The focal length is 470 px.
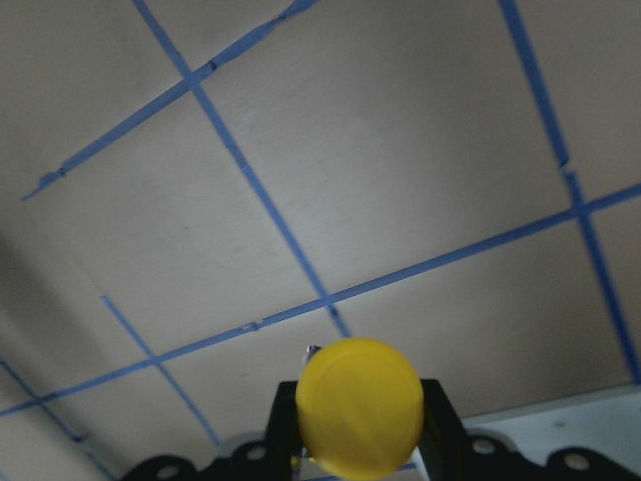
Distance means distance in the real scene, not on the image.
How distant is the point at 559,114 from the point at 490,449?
305mm

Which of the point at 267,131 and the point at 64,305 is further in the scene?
the point at 64,305

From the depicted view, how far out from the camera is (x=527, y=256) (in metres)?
0.400

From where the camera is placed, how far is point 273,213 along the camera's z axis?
1.430 feet

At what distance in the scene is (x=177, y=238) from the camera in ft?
1.556

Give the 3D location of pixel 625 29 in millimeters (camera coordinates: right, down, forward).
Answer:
(206, -142, 310)

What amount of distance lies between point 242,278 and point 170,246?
0.264 feet

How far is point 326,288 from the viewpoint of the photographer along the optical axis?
46.2cm

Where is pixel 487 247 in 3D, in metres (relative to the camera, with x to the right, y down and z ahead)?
(0.145, 0.006, 0.404)

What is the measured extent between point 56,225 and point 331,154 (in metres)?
0.315

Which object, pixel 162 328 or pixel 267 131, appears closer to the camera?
pixel 267 131

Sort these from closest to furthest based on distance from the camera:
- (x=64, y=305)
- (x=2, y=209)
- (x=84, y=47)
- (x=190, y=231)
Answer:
(x=84, y=47) < (x=190, y=231) < (x=2, y=209) < (x=64, y=305)

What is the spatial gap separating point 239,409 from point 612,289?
42.4cm

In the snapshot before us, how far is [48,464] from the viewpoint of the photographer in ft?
2.388

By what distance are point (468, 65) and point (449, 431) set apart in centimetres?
29.3

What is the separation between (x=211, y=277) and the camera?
487mm

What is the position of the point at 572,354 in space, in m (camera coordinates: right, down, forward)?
(0.236, 0.107, 0.435)

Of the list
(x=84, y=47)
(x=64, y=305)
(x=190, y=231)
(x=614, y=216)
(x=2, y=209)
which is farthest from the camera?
(x=64, y=305)

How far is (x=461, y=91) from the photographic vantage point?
351mm

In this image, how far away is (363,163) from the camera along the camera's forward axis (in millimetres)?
394

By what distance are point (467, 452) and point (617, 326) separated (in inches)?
14.92

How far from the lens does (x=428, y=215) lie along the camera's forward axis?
15.88 inches

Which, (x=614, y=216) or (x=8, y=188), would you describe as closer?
(x=614, y=216)
